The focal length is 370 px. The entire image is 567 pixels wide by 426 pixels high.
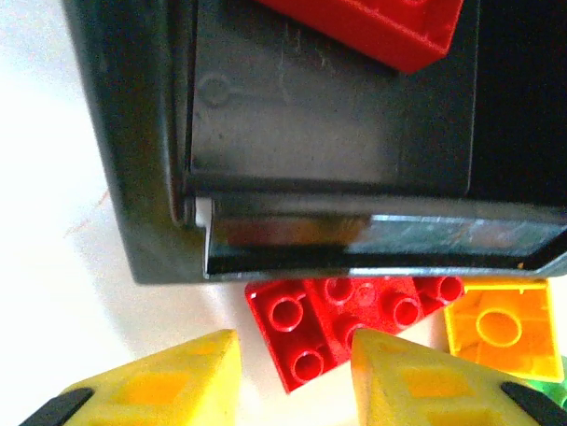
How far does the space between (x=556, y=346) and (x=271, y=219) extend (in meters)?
0.10

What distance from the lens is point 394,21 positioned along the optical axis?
9.6 cm

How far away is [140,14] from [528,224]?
93 millimetres

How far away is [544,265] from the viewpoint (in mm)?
98

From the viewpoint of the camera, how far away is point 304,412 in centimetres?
12.2

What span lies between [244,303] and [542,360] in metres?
0.09

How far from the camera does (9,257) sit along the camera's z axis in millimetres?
98

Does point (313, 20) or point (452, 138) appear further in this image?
point (452, 138)

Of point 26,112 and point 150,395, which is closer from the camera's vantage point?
point 150,395

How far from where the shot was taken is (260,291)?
0.10 metres

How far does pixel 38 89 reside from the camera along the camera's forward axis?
0.322ft

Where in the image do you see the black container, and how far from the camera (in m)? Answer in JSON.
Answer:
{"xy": [298, 129], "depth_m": 0.114}

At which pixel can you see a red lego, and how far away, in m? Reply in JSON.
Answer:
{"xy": [364, 17], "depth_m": 0.095}

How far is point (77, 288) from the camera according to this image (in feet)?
0.34

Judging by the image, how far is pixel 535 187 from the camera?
0.11 meters

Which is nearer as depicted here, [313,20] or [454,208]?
[454,208]

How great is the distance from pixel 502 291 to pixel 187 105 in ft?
0.37

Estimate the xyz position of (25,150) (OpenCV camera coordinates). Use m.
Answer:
(-0.069, -0.017, 0.098)

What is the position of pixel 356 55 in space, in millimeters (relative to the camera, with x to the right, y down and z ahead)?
(24, -51, 118)
